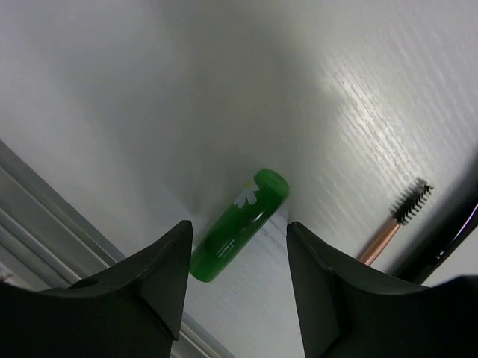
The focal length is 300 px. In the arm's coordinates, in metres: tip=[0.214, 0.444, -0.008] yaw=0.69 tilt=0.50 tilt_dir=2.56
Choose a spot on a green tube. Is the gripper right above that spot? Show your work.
Green tube: pixel (250, 209)
Where the gripper would land: (238, 225)
Offset right in the image ≈ 0.006 m
Offset up in the image ≈ 0.014 m
Image right, in the arm's axes = (cos(yaw), sin(yaw)) = (cos(0.69), sin(0.69)) = (0.771, 0.637)
Image up, in the arm's axes = (-sin(yaw), cos(yaw)) = (-0.637, 0.771)
Move = offset right × image right + offset up × image up = 0.006 × (0.771, 0.637) + 0.014 × (-0.637, 0.771) = (-0.004, 0.015) m
New position = tip + move = (0.214, 0.444) + (-0.004, 0.015) = (0.210, 0.459) m
Length of the move = √((-0.004)² + 0.015²) = 0.016 m
Lined up (within 0.02 m)? 0.016 < 0.02, so yes
